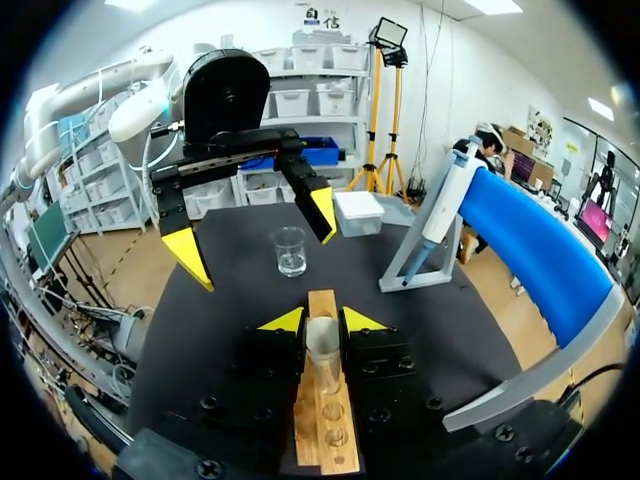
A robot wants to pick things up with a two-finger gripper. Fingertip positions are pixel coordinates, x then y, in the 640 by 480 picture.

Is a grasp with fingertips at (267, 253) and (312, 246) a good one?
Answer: Yes

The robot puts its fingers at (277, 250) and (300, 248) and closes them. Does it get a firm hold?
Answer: No

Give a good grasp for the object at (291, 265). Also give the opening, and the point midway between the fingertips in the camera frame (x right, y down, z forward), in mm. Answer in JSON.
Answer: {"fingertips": [[267, 252], [311, 246]], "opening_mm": 87, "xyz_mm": [-69, 29, 411]}

